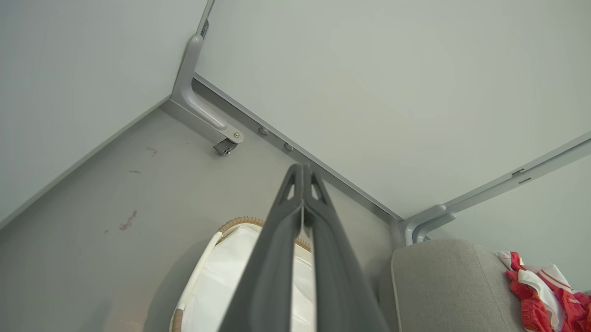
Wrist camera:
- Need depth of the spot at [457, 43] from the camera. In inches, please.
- It's roughly 19.1 in from the lens.
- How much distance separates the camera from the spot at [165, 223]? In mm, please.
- Roughly 463 mm from the viewpoint.
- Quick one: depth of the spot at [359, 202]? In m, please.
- I'd estimate 0.919 m.
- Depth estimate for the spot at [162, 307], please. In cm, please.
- About 38.3 cm.
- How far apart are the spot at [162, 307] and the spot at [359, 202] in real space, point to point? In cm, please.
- Looks like 73.8 cm.
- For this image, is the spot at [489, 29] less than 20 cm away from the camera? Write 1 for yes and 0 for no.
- 0
